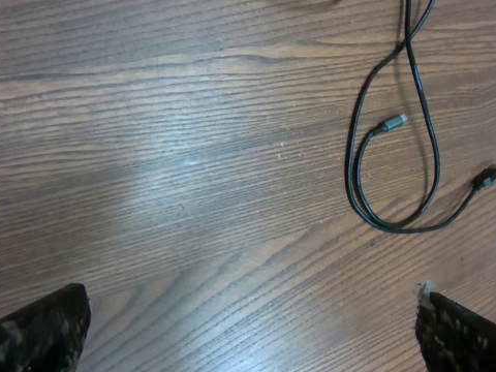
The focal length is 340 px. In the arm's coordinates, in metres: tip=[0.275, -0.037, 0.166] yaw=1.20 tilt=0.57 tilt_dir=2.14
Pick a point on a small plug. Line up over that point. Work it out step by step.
Small plug: pixel (488, 176)
Spot straight below the gripper: (175, 227)
Offset right in the picture ≈ 0.347 m
Offset up in the picture ≈ 0.047 m
Picture right, in the arm's axes = (cos(yaw), sin(yaw)) = (cos(1.20), sin(1.20)) = (0.362, 0.932)
Picture up, in the arm's axes = (-sin(yaw), cos(yaw)) = (-0.932, 0.362)
Move = offset right × picture right + offset up × picture up = 0.347 × (0.362, 0.932) + 0.047 × (-0.932, 0.362) = (0.082, 0.340) m
New position = tip + move = (0.275, -0.037) + (0.082, 0.340) = (0.357, 0.303) m
Distance to move = √(0.082² + 0.340²) = 0.350 m
Already lined up (within 0.02 m)? 0.350 ≥ 0.02, so no
